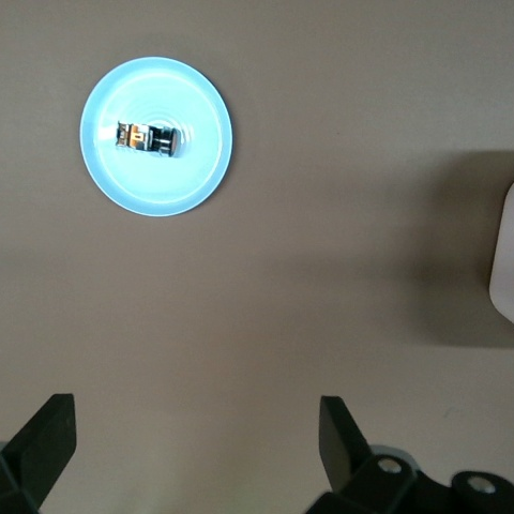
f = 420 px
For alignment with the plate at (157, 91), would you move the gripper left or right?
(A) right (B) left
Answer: B
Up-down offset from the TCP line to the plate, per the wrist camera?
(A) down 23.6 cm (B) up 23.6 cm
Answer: B
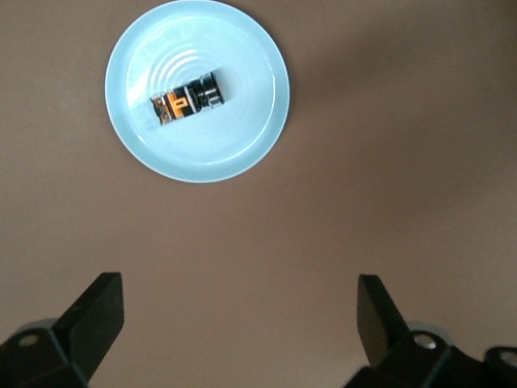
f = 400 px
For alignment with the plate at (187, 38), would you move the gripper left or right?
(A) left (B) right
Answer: A
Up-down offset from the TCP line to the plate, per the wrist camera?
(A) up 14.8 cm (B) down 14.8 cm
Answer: A
